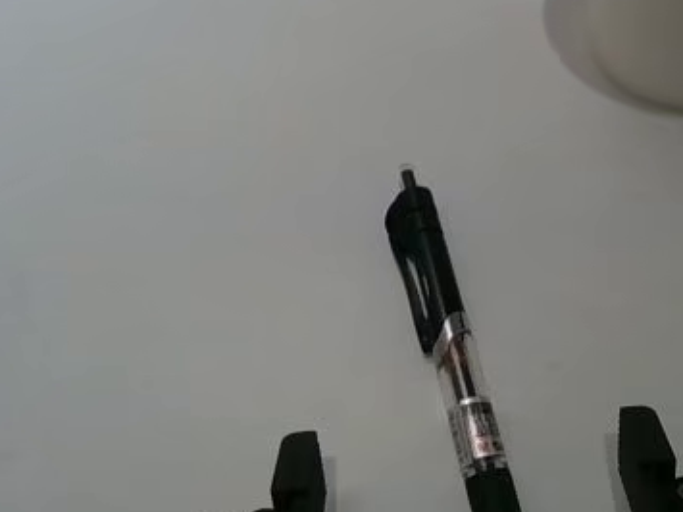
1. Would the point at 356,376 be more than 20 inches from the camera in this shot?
nope
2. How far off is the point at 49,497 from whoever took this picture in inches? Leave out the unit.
8.8
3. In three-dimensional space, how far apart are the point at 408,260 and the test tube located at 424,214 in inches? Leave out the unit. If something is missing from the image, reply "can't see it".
can't see it
